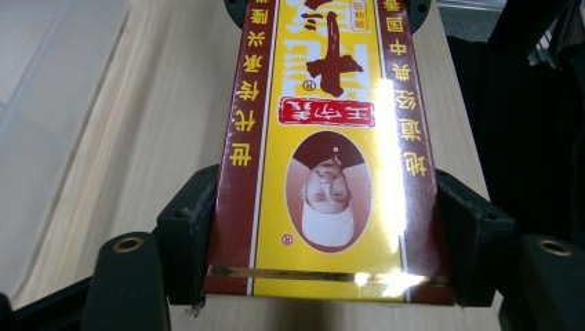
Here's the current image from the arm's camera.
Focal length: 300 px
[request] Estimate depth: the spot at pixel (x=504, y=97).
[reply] 29.9 cm.
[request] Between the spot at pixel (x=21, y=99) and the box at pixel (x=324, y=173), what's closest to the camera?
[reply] The box at pixel (x=324, y=173).
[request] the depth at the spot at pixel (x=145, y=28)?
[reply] 20.9 cm.
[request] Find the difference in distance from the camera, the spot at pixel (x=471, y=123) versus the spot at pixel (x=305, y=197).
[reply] 21.6 cm.
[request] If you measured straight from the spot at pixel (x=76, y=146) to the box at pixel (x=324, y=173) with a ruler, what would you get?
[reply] 15.3 cm.
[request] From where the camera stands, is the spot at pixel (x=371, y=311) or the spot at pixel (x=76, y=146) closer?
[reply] The spot at pixel (x=371, y=311).
